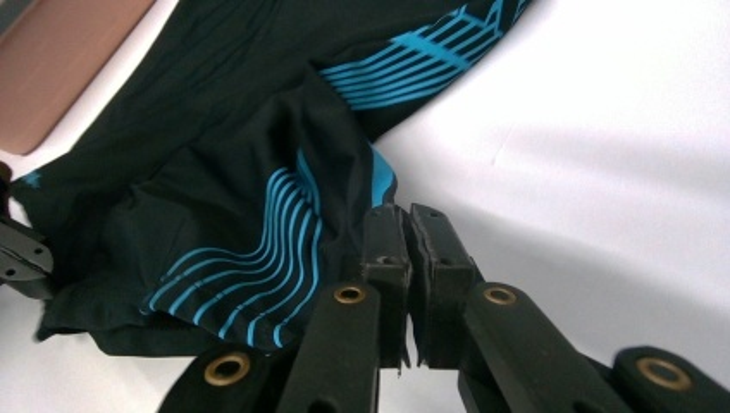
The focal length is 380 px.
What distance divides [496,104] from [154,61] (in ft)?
1.026

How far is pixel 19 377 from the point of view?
0.240 metres

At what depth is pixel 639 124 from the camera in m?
0.141

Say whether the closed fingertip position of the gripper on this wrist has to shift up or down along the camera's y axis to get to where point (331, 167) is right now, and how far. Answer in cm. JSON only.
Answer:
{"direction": "up", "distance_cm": 2.6}

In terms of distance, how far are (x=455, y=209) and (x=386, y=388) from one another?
0.076 metres

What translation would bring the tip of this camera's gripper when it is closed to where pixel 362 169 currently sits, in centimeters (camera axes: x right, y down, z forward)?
(-1.0, -2.4, 6.1)

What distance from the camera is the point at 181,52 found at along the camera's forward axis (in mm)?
322

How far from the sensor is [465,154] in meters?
0.169

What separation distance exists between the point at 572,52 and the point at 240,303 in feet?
0.623

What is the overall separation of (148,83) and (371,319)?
0.348 m

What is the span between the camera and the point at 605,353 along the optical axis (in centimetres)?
11.6

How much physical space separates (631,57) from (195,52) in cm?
30.4

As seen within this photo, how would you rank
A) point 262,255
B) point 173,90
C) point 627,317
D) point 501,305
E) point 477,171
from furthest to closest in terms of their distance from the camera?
point 173,90 → point 262,255 → point 477,171 → point 627,317 → point 501,305

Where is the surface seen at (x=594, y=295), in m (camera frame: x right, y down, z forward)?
(0.077, 0.030, 0.124)

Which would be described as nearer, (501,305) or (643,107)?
(501,305)

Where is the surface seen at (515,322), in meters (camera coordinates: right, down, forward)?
(0.025, 0.019, 0.062)

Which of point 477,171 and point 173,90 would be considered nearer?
point 477,171

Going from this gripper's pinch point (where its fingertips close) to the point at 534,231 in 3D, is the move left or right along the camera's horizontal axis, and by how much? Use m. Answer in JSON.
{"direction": "right", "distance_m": 0.056}

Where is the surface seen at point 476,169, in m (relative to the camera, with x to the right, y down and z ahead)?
(0.049, -0.016, 0.164)

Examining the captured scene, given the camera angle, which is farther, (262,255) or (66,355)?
(66,355)

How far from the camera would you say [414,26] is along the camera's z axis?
0.600 ft

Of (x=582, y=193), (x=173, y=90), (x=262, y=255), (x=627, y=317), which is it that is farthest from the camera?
(x=173, y=90)

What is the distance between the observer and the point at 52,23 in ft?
1.187

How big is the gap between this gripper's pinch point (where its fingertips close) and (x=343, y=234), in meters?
0.057

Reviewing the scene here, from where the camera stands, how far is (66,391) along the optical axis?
21.6 centimetres

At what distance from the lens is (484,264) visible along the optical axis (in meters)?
0.144

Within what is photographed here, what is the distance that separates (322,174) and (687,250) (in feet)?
0.469
